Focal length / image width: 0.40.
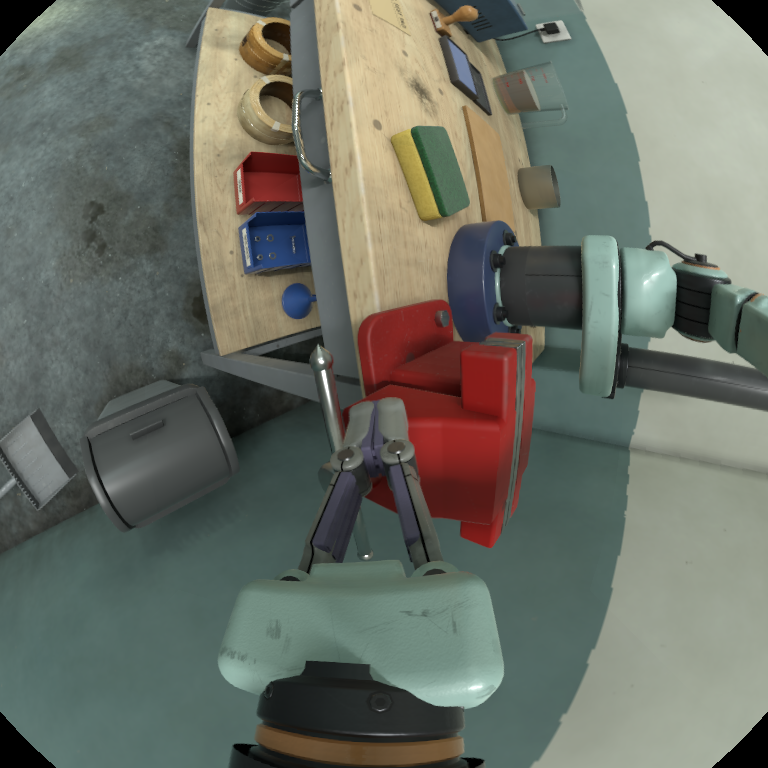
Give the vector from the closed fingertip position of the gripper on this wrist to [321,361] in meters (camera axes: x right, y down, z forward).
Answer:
(-0.028, -0.032, 0.020)

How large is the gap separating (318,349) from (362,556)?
154 millimetres

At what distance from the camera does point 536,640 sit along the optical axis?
0.290 m

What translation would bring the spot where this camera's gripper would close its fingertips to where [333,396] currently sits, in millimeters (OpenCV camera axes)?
(-24, -14, 29)

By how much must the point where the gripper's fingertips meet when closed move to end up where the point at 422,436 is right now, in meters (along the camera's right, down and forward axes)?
(0.023, 0.008, 0.035)

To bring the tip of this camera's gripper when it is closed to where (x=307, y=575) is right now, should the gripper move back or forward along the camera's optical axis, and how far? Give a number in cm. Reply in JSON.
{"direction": "back", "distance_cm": 6.6}

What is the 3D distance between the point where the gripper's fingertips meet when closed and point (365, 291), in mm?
156

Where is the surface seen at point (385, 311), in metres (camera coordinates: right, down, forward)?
(0.001, -0.059, 0.241)

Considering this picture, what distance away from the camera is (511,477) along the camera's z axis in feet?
0.595

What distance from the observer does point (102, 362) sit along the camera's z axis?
2.119 feet

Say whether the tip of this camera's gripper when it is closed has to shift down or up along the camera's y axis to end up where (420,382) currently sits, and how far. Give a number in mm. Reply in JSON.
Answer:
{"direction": "up", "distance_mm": 22}

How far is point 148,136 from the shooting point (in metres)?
0.555

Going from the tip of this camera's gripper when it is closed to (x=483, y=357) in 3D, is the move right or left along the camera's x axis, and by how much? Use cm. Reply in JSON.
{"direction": "right", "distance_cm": 5.2}

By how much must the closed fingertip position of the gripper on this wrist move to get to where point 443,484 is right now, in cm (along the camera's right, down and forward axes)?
(3.8, 3.9, 4.3)

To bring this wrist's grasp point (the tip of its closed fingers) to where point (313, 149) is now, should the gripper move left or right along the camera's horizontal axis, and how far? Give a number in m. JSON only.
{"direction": "left", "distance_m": 0.086}

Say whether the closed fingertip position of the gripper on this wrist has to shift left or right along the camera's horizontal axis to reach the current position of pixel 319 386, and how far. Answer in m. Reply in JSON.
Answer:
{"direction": "left", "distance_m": 0.031}

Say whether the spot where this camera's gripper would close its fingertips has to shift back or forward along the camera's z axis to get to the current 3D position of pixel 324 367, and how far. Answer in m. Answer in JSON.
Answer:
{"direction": "forward", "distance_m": 0.022}

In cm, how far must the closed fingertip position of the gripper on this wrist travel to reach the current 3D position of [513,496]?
13.8
